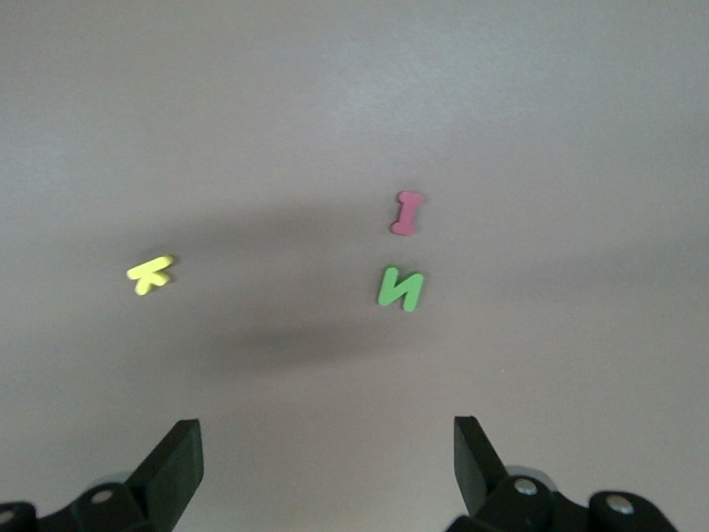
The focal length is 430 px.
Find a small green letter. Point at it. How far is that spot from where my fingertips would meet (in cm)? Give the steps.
Where the fingertips would meet: at (328, 423), depth ~ 16.4 cm
Small green letter: at (407, 288), depth ~ 33.3 cm
Ahead = object depth - fingertip depth = 33.3 - 16.4 = 16.9 cm
Right of the fingertips ~ 5.0 cm
Down from the fingertips ~ -4.4 cm
Straight-line distance = sqrt(ahead**2 + right**2 + down**2) = sqrt(16.9**2 + 5.0**2 + (-4.4)**2) = 18.2 cm
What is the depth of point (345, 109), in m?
0.305
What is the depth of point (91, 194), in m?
0.318
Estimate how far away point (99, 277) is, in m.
0.334
